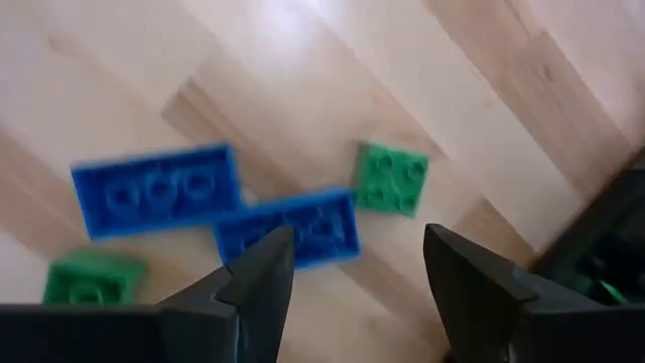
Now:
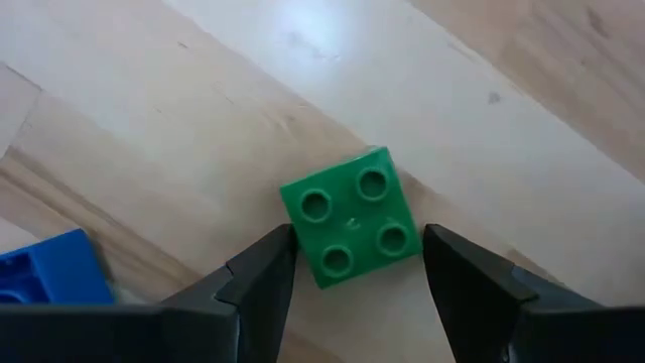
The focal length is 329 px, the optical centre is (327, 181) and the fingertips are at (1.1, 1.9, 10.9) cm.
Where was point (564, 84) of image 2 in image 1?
[527, 104]
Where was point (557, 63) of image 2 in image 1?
[525, 91]
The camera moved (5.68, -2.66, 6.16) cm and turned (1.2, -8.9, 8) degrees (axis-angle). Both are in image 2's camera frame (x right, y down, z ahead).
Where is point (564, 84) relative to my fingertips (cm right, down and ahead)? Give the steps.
Same point in image 1: (527, 104)
Lens distortion: small
Corrected for the turn = (527, 104) rotated by (-1.2, 8.9, -8) degrees = (589, 69)
Shift in x = 589 - 564 = 25 px
Pixels from centre = 589 - 327 = 262 px
Depth = (focal length * move right - pixels from centre * move ahead) / shift = (329 * 5.68 - 262 * 6.16) / 25 = (1868.72 - 1613.92) / 25 = 254.8 / 25 = 10.2 cm
Right of the camera = (x - centre x) * depth / focal length = (564 - 327) * 10.2 / 329 = 7.3 cm
Down from the camera = (y - centre y) * depth / focal length = (84 - 181) * 10.2 / 329 = -3.0 cm
Offset = (right, down, depth) - fingertips = (7.3, -3.0, 10.2) - (1.1, 1.9, 10.9) = (6.2, -4.9, -0.7) cm
Between the fingers? no
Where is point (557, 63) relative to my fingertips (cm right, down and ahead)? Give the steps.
Same point in image 1: (525, 91)
Lens distortion: small
Corrected for the turn = (525, 91) rotated by (-1.2, 8.9, -8) degrees = (584, 55)
Shift in x = 584 - 557 = 27 px
Pixels from centre = 584 - 327 = 257 px
Depth = (focal length * move right - pixels from centre * move ahead) / shift = (329 * 5.68 - 257 * 6.16) / 27 = (1868.72 - 1583.12) / 27 = 285.6 / 27 = 10.6 cm
Right of the camera = (x - centre x) * depth / focal length = (557 - 327) * 10.6 / 329 = 7.4 cm
Down from the camera = (y - centre y) * depth / focal length = (63 - 181) * 10.6 / 329 = -3.8 cm
Offset = (right, down, depth) - fingertips = (7.4, -3.8, 10.6) - (1.1, 1.9, 10.9) = (6.3, -5.7, -0.3) cm
Between the fingers? no
